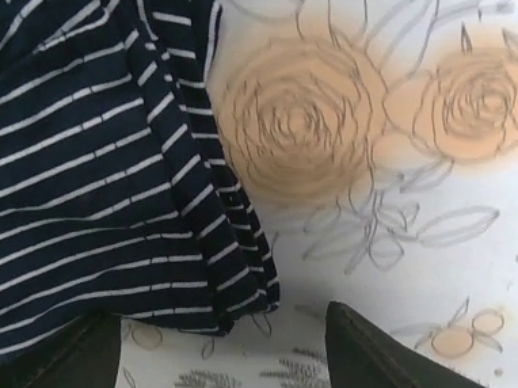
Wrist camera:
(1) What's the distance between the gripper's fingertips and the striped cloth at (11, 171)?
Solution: roughly 6.7 cm
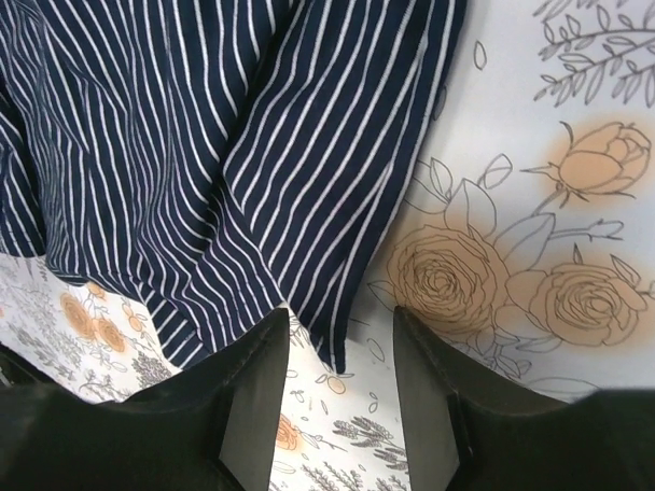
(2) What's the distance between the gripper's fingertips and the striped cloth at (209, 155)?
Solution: roughly 7.2 cm
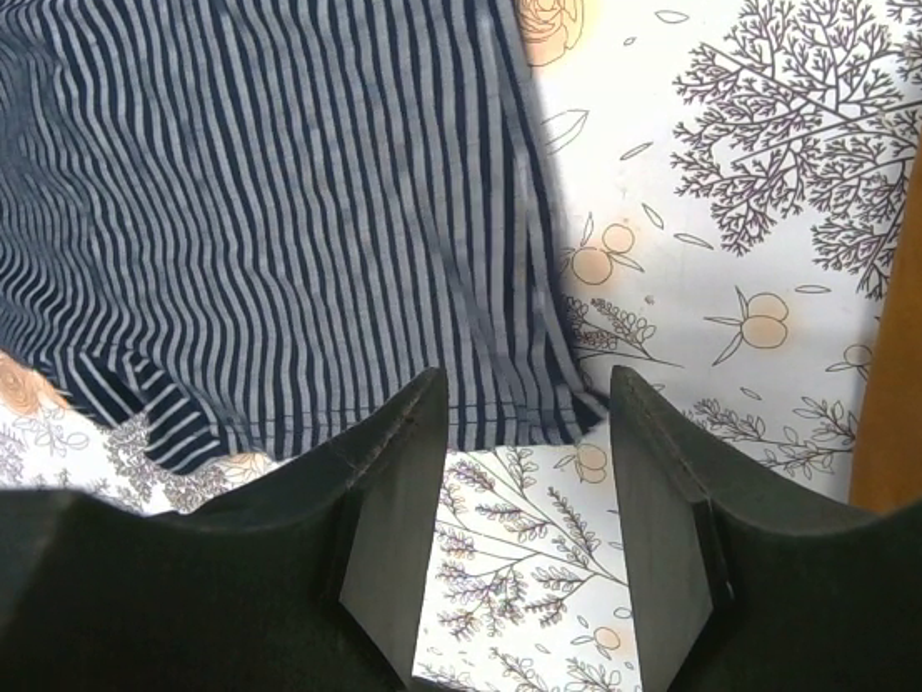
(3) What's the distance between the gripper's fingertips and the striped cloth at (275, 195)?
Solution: roughly 11.9 cm
